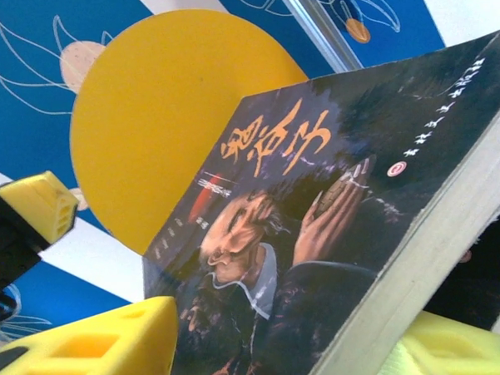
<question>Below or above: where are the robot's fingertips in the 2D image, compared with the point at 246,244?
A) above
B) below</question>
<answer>B</answer>
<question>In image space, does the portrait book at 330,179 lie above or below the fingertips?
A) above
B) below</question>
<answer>A</answer>
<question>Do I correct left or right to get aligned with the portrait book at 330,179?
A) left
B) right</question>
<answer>B</answer>
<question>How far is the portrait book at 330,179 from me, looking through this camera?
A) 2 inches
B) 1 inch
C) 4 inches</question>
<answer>C</answer>
